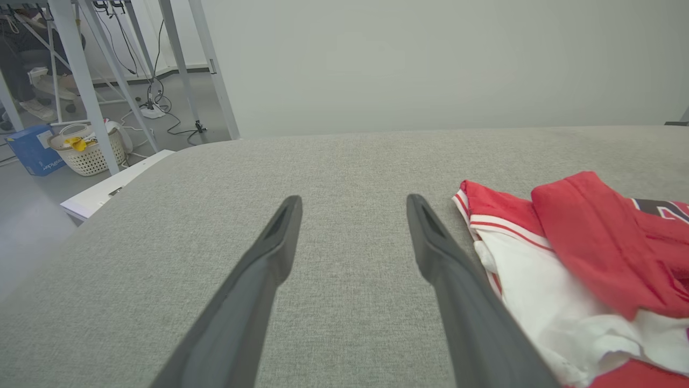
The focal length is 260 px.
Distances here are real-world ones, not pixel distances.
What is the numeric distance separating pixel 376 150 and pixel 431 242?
0.295 m

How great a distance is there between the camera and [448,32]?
19.50 inches

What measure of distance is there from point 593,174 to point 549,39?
1.545ft

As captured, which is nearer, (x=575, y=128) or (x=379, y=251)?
(x=379, y=251)

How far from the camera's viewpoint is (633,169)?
0.297 metres

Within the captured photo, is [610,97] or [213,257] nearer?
[213,257]

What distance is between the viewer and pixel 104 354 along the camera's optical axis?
168 mm

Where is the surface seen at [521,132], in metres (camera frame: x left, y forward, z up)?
(-0.274, 0.400, 0.081)

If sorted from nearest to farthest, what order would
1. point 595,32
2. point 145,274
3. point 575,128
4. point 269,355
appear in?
1. point 269,355
2. point 145,274
3. point 575,128
4. point 595,32

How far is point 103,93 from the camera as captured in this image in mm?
2138

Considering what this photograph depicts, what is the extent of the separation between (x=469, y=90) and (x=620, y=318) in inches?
20.62

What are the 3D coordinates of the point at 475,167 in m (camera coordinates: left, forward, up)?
(-0.158, 0.317, 0.022)

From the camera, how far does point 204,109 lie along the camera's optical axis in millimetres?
1635

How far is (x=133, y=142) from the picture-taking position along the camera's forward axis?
1273 mm

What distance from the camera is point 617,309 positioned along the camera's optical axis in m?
0.138

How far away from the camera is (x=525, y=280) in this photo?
0.180m

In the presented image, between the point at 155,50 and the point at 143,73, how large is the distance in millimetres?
238

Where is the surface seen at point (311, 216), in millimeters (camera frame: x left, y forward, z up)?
(32, 263, -31)

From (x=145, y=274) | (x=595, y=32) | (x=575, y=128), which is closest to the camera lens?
(x=145, y=274)

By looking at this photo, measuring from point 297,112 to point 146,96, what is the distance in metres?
1.930

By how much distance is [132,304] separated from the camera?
0.199 m

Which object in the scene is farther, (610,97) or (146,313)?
(610,97)

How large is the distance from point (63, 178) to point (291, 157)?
135.4 centimetres
